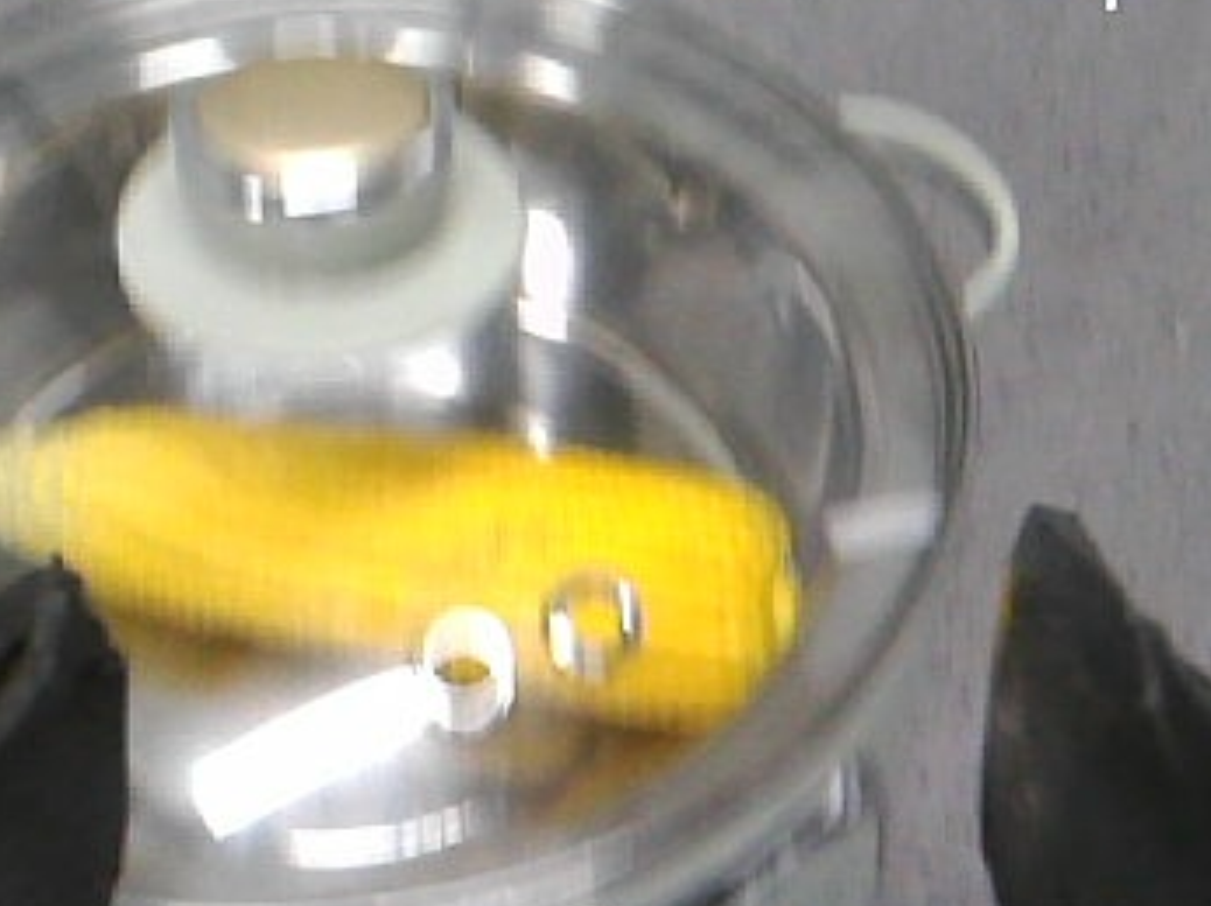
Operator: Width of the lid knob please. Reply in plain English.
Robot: The width of the lid knob is 4.3 centimetres.
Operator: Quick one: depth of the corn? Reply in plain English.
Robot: The corn sits 34.8 centimetres from the camera.
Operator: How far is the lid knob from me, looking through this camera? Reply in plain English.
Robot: Seen from the camera, the lid knob lies at a depth of 26.9 centimetres.
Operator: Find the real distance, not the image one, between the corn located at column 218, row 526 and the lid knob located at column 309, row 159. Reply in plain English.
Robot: From the corn located at column 218, row 526 to the lid knob located at column 309, row 159 it is 10.8 centimetres.
